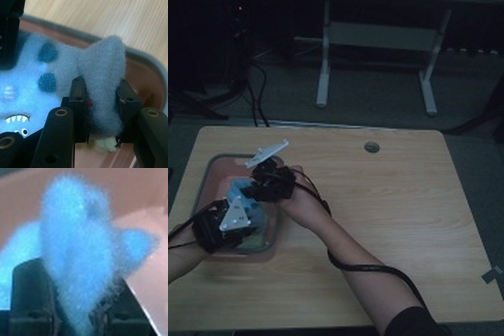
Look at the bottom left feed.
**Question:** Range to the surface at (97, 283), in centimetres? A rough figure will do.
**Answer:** around 8 centimetres

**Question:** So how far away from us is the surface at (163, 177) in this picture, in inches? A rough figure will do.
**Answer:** around 11 inches

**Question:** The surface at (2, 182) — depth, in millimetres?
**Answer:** around 219 millimetres

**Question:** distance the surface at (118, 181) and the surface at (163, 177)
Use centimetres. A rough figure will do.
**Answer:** around 4 centimetres

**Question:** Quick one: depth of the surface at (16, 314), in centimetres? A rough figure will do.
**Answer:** around 7 centimetres

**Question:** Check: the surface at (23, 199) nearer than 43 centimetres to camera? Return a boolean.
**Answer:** true

